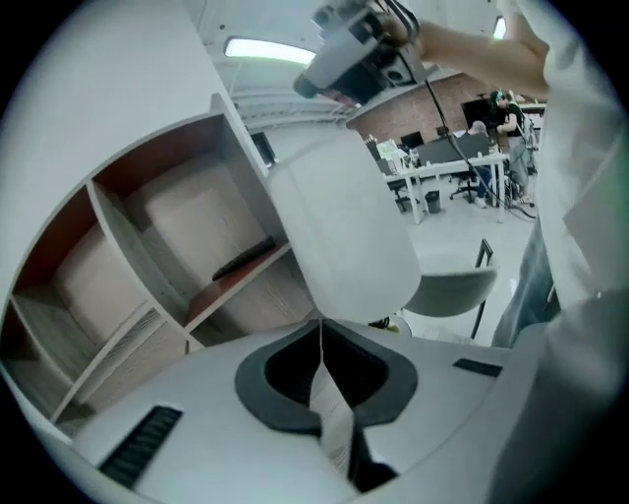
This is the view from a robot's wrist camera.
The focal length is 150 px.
How long would a straight line from the spot at column 437, row 197 to the spot at column 287, row 291 be? (in millimetres)
=> 2299
distance camera the spot at column 203, row 232
(in millimetres)
=> 298
Let me know the depth of the spot at column 292, row 280. (in millimetres)
=> 447
How far away does the spot at column 227, row 273 sit from the point where this was shot? (in millimetres)
=> 297
how about the spot at column 229, row 243, is it farther than 600 millimetres from the camera
=> No.
Can you measure the spot at column 208, row 221 to the spot at column 229, row 243? (in millimetres)
=> 72
Give the depth of the spot at column 437, row 197 relative to the camera. (in millimetres)
=> 1641
